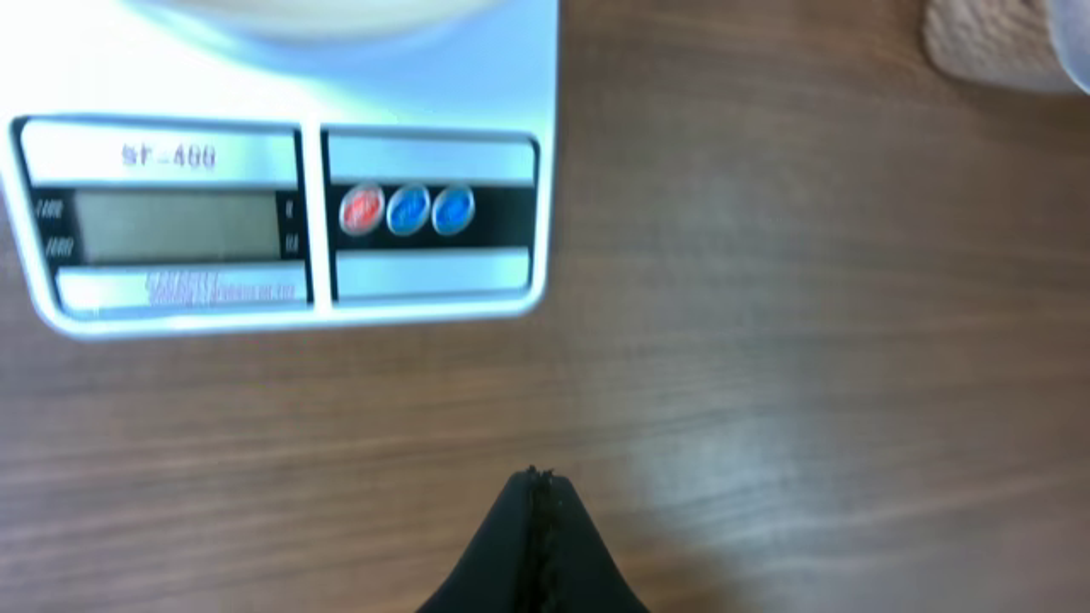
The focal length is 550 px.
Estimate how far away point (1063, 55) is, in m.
0.19
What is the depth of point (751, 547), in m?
0.28
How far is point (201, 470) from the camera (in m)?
0.19
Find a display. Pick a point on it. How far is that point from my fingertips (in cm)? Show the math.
Where the fingertips would meet: pixel (541, 503), depth ~ 9.5 cm
Display: pixel (142, 227), depth ~ 15.4 cm
Forward = object depth - fingertip depth = 15.4 - 9.5 = 5.9 cm
Right of the fingertips ~ -11.3 cm
Down from the fingertips ~ -5.6 cm
Total distance = sqrt(forward**2 + right**2 + down**2) = sqrt(5.9**2 + (-11.3)**2 + (-5.6)**2) = 13.9 cm
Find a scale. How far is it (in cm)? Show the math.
Location: (263, 184)
Edges: (279, 43), (279, 329)
Size in the image = 329 - 43 = 286 px
Real size ~ 8.4 cm
Depth = focal length * real size / size in the image = 550 * 8.4 / 286 = 16.2 cm
